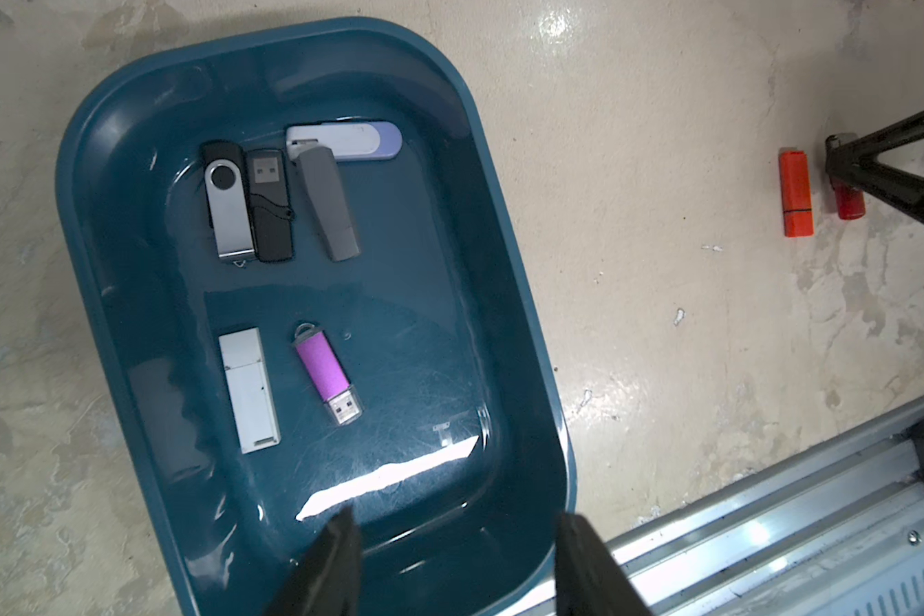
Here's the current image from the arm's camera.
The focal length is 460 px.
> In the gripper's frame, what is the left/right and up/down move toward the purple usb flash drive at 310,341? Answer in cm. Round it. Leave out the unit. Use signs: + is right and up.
(-8, -5)
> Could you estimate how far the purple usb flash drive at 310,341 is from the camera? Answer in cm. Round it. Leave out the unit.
24
